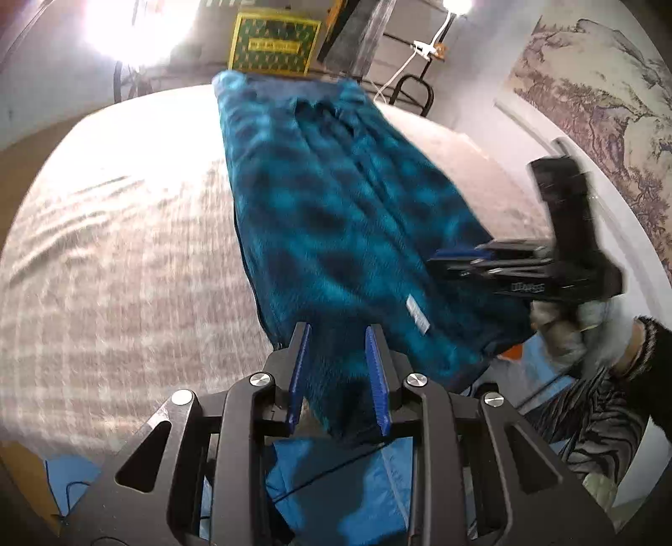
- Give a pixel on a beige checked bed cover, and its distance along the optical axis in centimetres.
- (126,261), 18 centimetres
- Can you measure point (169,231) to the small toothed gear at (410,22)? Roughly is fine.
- Not in the image
